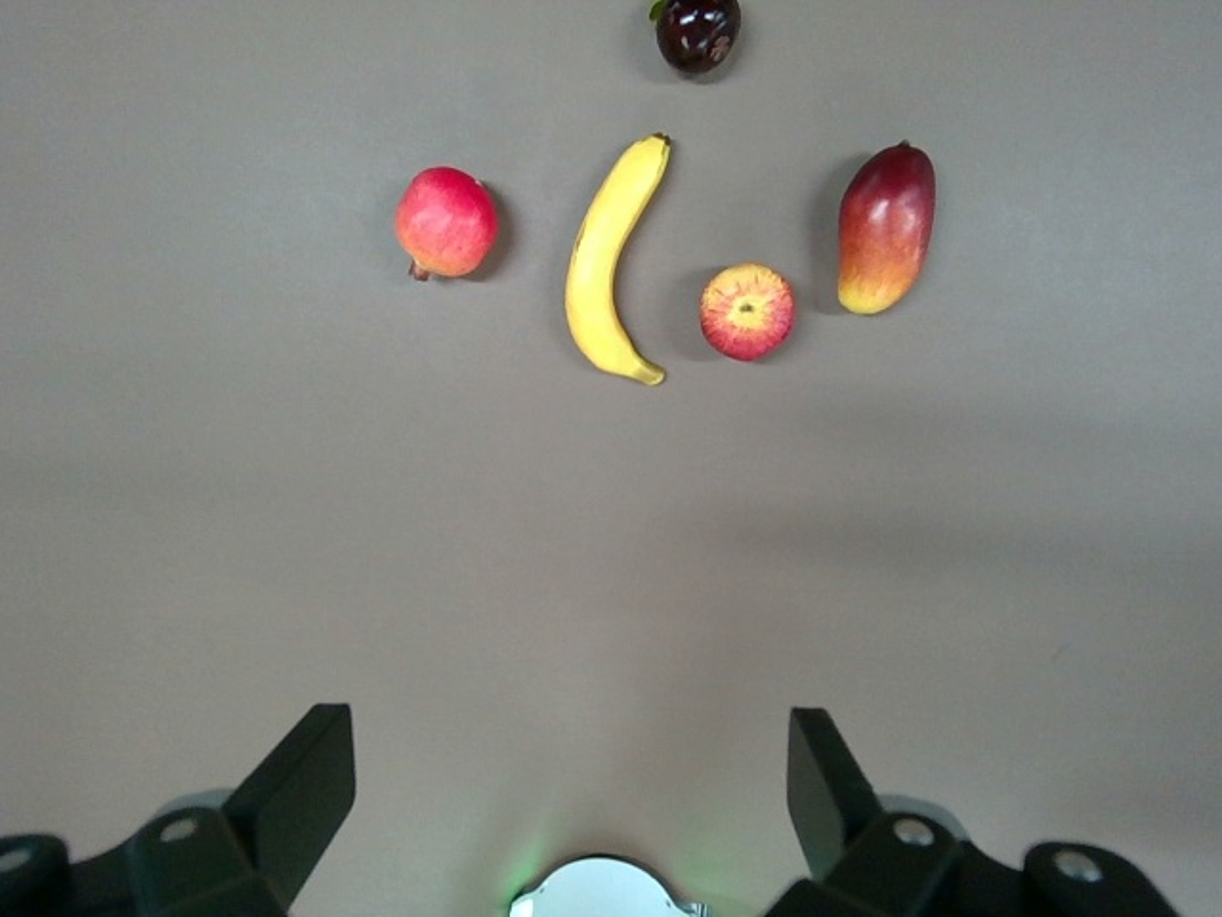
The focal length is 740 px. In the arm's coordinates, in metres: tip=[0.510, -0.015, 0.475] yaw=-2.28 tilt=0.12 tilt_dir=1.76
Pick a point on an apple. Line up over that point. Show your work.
Apple: at (749, 310)
Spot straight below the gripper: (648, 435)
Error right in the picture ≈ 0.077 m
Error up in the picture ≈ 0.102 m
Picture right, in the arm's axes = (cos(yaw), sin(yaw)) = (cos(-2.28), sin(-2.28)) = (-0.651, -0.759)
Picture up, in the arm's axes = (-sin(yaw), cos(yaw)) = (0.759, -0.651)
Move = error right * picture right + error up * picture up = 0.077 * (-0.651, -0.759) + 0.102 * (0.759, -0.651) = (0.027, -0.125) m
Target = tip + move = (0.510, -0.015) + (0.027, -0.125) = (0.537, -0.140) m
Distance to move = sqrt(0.027^2 + (-0.125)^2) = 0.128 m
Lined up before moving (within 0.02 m)? 0.128 >= 0.02, so no
